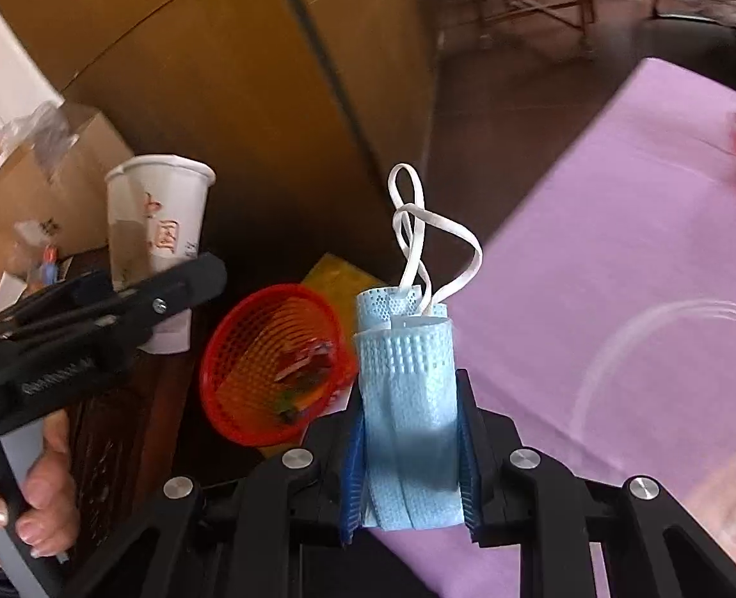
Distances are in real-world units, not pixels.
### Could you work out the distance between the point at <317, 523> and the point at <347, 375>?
0.358 m.

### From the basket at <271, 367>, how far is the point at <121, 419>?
0.307 m.

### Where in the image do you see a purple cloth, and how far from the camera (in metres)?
<667, 290>, 0.184 m

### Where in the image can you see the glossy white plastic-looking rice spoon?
No glossy white plastic-looking rice spoon in this image.

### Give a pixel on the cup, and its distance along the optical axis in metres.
<162, 233>, 0.142 m

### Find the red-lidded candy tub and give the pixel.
Can't see any red-lidded candy tub.

